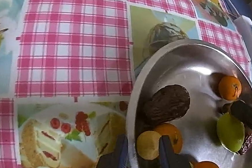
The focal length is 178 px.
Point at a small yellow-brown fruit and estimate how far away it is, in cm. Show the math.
Position in the image: (147, 144)
Endpoints: (145, 159), (150, 130)
Span in pixels = √((150 - 145)² + (159 - 130)²) = 29 px
Real span ≈ 2.5 cm
Depth = focal length · real span / span in pixels = 178 · 2.5 / 29 = 15.3 cm
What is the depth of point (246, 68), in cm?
29.9
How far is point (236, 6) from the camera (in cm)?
39.5
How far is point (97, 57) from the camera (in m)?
0.182
